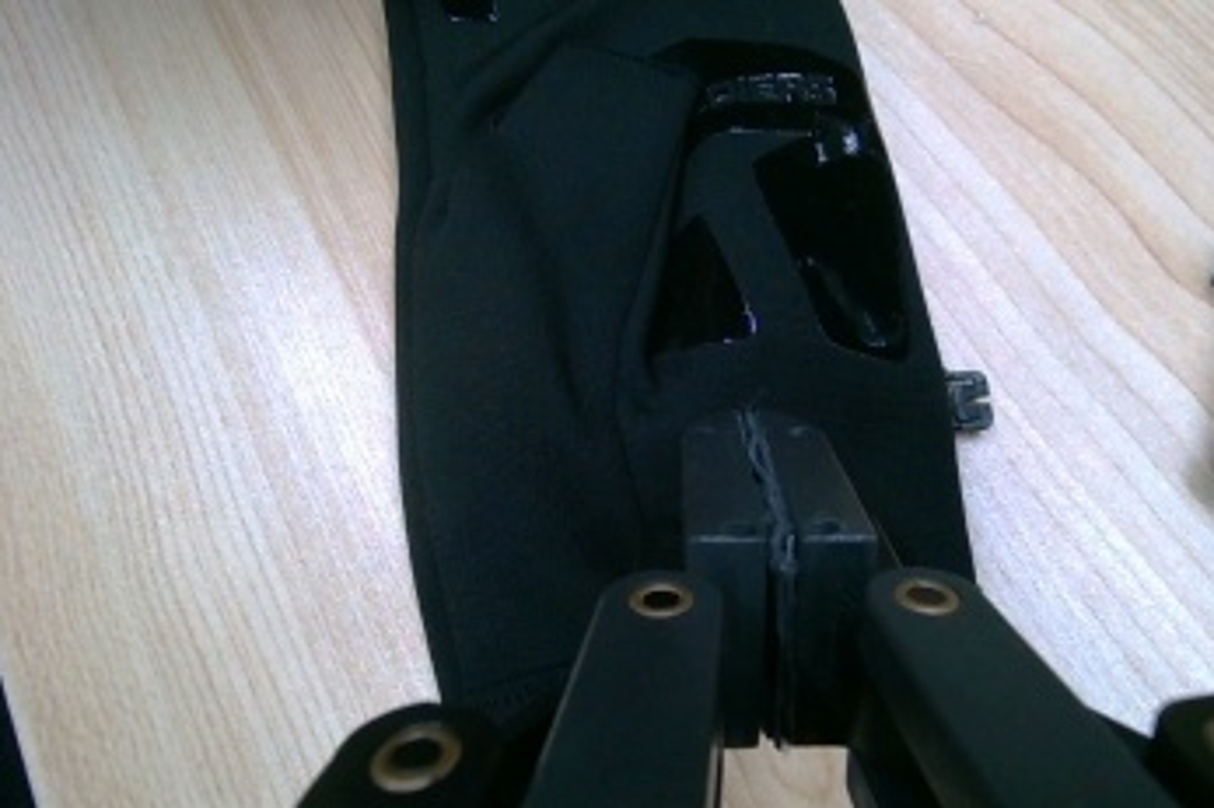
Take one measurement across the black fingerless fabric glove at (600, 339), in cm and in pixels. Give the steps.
Actual span ≈ 9.7 cm
Edge pixels: (399, 368), (918, 294)
Span in the image = √((918 - 399)² + (368 - 294)²) = 524 px
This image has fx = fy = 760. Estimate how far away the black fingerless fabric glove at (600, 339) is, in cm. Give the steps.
Distance from the camera = focal length × actual span / span in the image = 760 × 9.7 / 524 = 14.1 cm
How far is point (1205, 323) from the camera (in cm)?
14.8
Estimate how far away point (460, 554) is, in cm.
12.2
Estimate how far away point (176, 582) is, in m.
0.138
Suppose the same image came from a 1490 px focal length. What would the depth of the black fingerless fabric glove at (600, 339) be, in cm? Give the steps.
Distance from the camera = focal length × actual span / span in the image = 1490 × 9.7 / 524 = 27.6 cm
